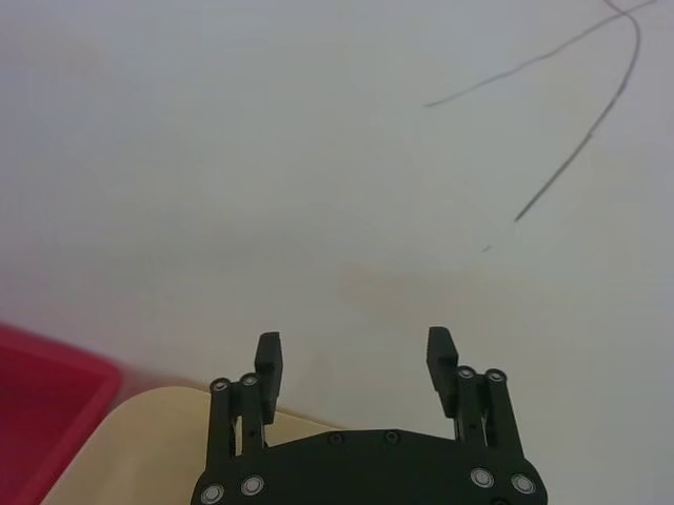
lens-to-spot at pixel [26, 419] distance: 35 cm
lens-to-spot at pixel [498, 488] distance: 10 cm
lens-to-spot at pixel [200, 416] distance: 35 cm
